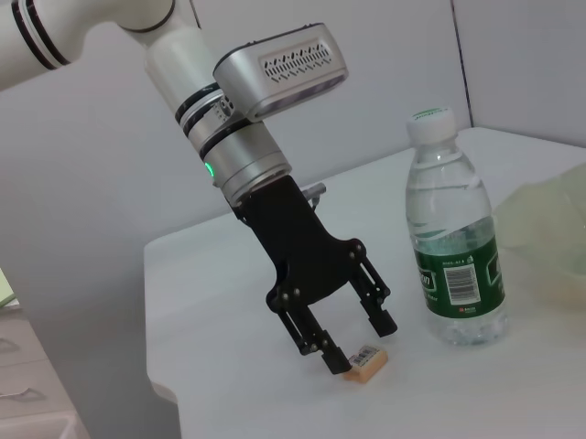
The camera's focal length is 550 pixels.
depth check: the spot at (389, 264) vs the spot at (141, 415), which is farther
I'd go with the spot at (141, 415).
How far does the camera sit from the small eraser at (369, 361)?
42.2 cm from the camera.
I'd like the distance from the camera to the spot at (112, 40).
I'd say 79.9 cm.
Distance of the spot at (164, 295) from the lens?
It's about 67.1 cm away.
